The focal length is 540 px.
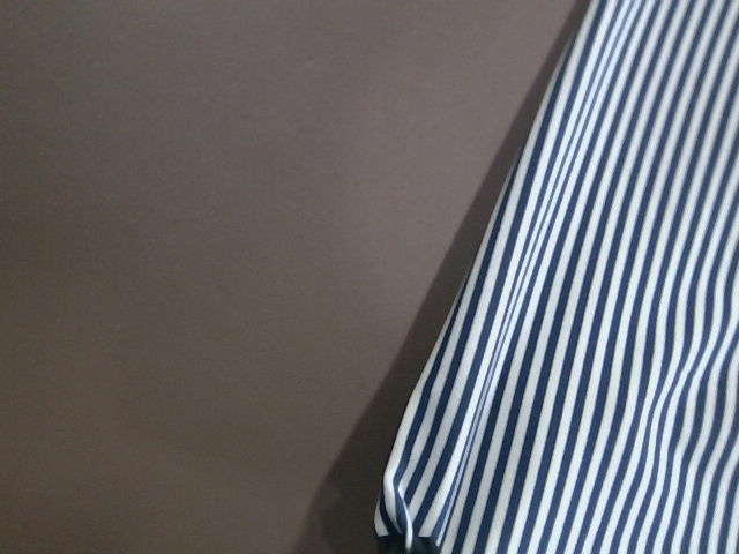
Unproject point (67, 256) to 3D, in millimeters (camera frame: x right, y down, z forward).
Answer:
(-114, -9, 202)

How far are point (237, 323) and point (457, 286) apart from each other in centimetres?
8.2

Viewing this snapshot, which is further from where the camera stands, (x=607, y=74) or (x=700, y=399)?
(x=607, y=74)

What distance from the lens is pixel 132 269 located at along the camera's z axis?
20.0 centimetres

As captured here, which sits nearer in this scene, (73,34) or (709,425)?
(709,425)

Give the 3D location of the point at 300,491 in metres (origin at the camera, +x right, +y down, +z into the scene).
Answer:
(-0.024, 0.074, 0.187)

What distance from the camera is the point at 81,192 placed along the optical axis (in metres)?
0.205

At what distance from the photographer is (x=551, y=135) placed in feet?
0.660

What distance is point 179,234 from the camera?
0.201 metres

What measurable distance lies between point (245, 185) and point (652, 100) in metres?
0.158

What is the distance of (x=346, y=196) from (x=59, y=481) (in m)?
0.145

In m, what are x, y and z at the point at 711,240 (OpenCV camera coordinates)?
(0.123, -0.014, 0.192)

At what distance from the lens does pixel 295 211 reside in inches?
7.93

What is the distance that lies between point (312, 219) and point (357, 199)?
19mm

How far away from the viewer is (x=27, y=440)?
19.2cm

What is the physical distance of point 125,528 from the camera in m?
0.187

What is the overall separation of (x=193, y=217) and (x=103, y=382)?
2.69 inches

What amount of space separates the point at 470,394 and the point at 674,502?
0.250 ft

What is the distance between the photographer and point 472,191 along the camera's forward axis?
7.88 inches

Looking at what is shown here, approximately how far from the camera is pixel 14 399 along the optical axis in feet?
0.639
